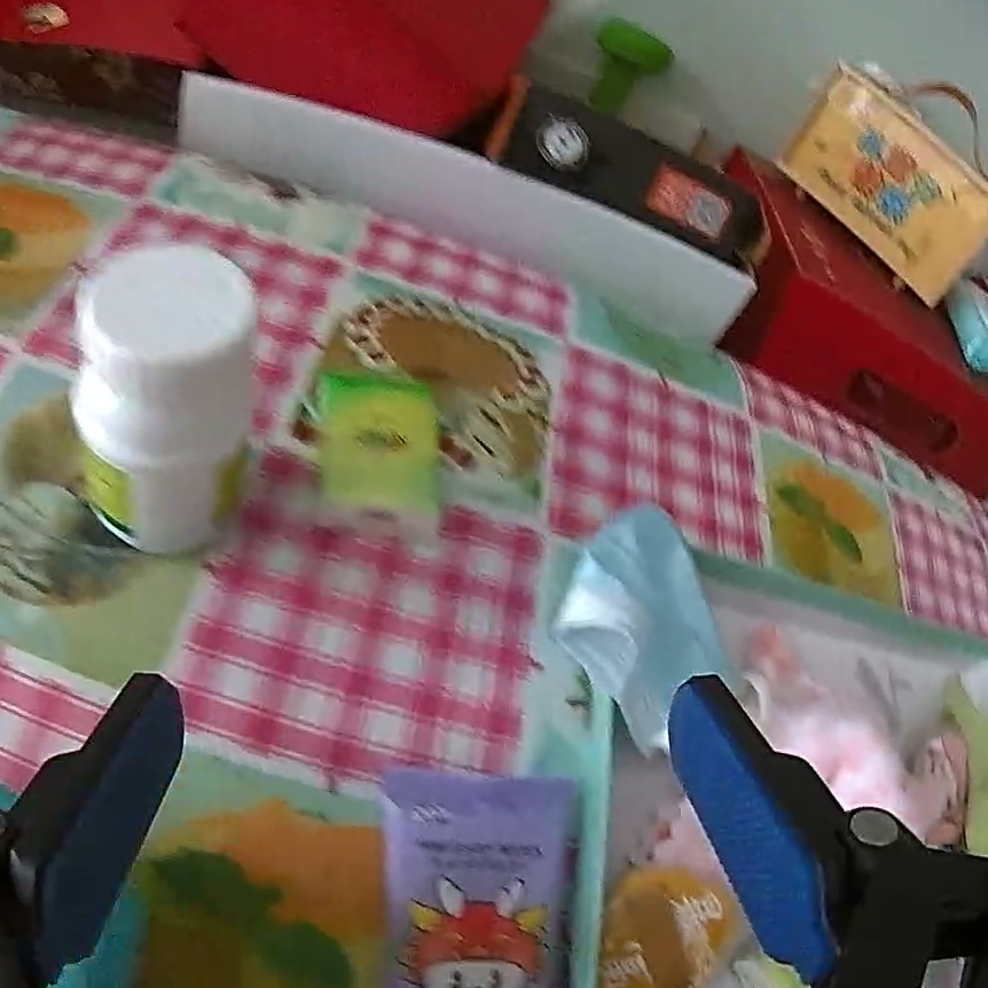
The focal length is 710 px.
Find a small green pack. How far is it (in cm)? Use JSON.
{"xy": [379, 436], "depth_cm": 27.6}
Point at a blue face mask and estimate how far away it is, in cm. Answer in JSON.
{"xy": [636, 614], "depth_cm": 21.5}
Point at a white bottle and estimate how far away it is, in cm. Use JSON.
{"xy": [167, 394], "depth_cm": 17.8}
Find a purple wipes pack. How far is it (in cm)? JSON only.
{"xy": [475, 922], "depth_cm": 18.9}
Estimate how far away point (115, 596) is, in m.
0.23
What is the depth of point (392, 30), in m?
0.36
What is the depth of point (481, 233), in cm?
43.7
